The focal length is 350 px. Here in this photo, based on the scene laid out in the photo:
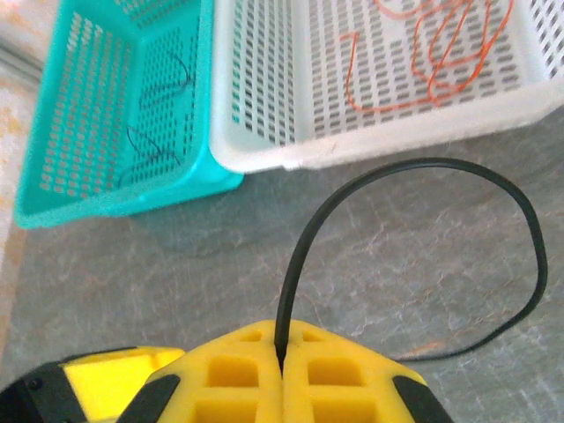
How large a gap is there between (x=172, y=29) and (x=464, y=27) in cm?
38.4

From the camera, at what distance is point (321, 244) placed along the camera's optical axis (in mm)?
306

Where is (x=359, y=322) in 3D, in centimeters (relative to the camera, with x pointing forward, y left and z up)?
(27.4, -5.9, -9.1)

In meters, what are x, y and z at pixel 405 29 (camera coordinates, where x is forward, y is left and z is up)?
(0.317, -0.112, 0.166)

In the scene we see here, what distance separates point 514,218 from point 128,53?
52.3cm

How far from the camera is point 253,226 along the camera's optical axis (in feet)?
1.127

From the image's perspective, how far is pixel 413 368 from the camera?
0.249m

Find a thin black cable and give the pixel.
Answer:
(421, 162)

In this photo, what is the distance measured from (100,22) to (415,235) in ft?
1.628

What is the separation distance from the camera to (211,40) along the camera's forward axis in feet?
0.910

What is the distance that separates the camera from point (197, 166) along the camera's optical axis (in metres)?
0.247

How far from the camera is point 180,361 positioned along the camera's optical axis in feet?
0.226

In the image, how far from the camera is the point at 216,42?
10.90 inches

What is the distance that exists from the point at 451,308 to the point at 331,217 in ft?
0.390

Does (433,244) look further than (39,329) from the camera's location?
No

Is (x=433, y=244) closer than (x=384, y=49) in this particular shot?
Yes

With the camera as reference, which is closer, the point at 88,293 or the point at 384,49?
the point at 384,49

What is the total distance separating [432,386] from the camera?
24.1cm
